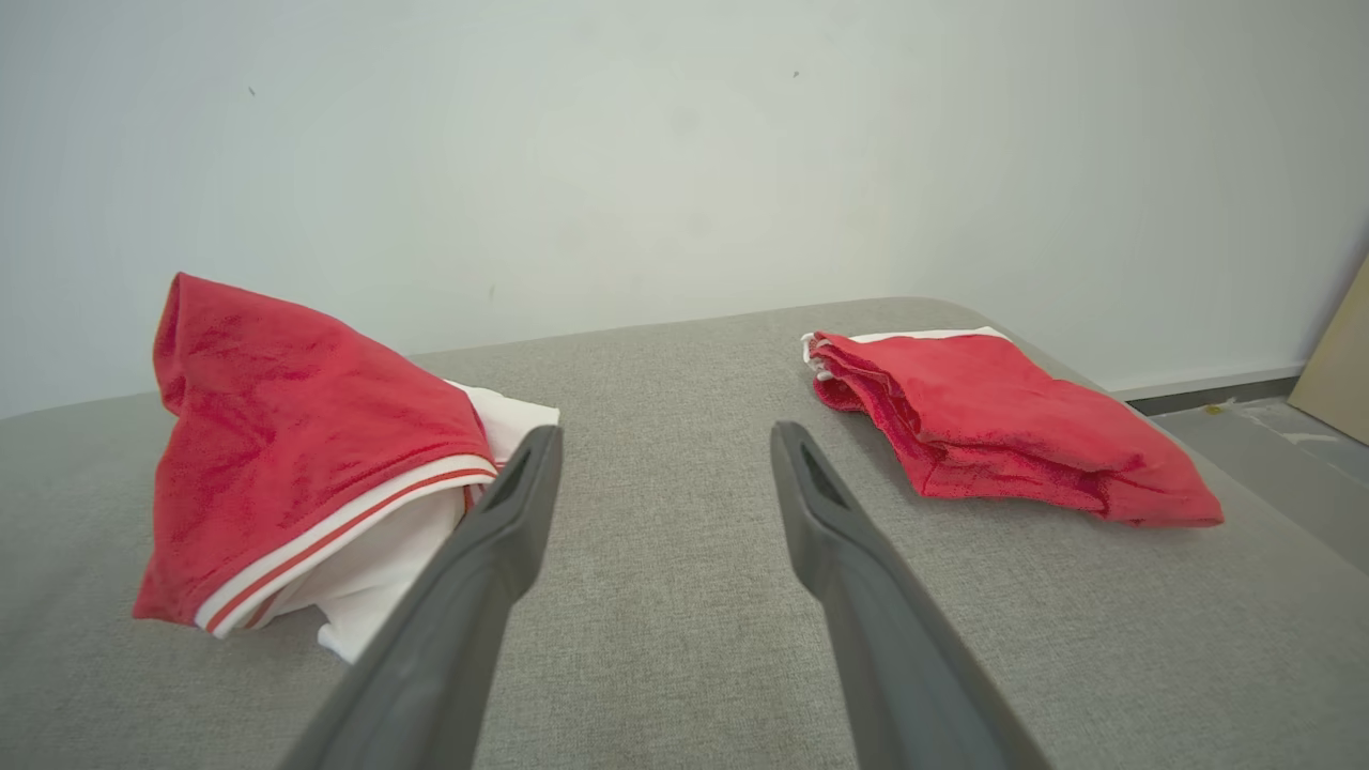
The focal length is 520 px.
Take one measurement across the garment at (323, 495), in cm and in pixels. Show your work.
True span ≈ 12.7 cm
Endpoints: (292, 607), (367, 338)
Span in pixels = sqrt((367 - 292)^2 + (607 - 338)^2) = 279 px
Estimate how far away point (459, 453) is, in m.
0.23
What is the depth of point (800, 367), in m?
0.38
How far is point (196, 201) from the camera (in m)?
0.55
